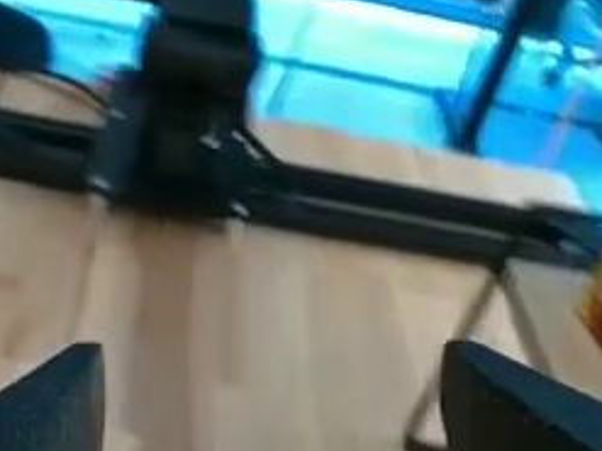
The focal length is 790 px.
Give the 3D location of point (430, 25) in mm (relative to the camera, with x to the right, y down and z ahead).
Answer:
(544, -860, 3505)

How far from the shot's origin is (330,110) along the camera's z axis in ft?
8.786

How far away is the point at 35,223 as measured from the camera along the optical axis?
56.1cm

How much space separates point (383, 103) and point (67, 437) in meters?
2.806

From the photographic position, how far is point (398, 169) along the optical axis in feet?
2.491

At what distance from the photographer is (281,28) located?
316.9cm

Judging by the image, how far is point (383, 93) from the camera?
2.895 metres

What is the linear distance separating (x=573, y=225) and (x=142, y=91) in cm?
39.5

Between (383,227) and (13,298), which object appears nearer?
(13,298)

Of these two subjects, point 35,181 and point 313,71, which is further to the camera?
point 313,71

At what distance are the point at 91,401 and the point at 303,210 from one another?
0.555 meters

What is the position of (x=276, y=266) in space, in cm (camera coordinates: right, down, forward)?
(-2.0, 3.1, 59.9)

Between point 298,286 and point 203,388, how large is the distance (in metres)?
0.132

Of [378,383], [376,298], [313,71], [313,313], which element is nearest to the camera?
[378,383]

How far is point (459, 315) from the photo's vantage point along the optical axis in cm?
61.1

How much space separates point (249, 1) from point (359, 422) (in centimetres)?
29.3

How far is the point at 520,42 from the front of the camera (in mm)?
2590

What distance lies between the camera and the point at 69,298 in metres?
0.510

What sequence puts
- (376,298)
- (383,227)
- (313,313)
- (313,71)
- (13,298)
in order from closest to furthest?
(13,298) < (313,313) < (376,298) < (383,227) < (313,71)

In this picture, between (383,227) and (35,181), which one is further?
(383,227)

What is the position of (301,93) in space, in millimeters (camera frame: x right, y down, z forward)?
(-7, -449, 2731)

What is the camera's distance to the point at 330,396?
1.660ft

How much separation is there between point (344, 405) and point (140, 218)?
0.708 ft
